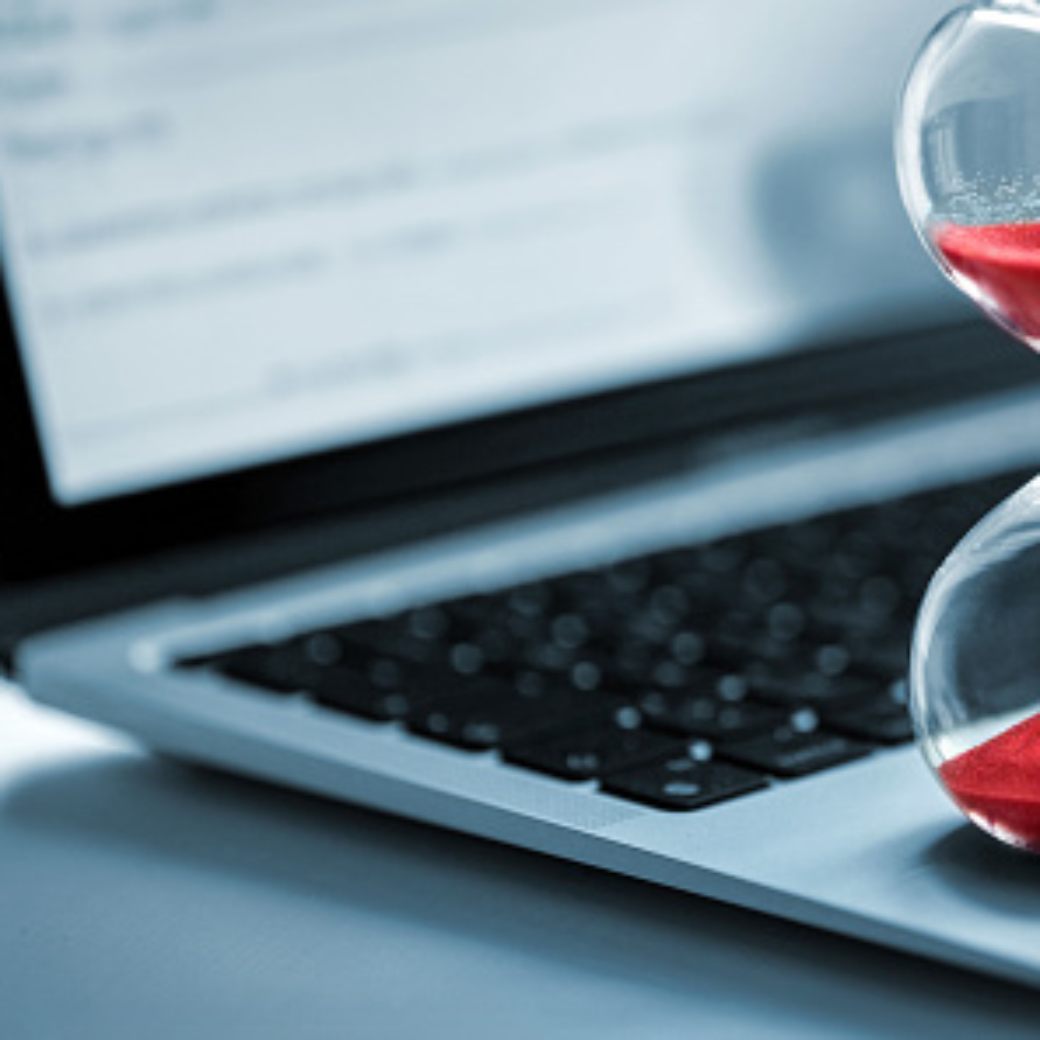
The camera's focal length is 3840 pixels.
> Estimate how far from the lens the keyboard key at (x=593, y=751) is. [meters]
0.542
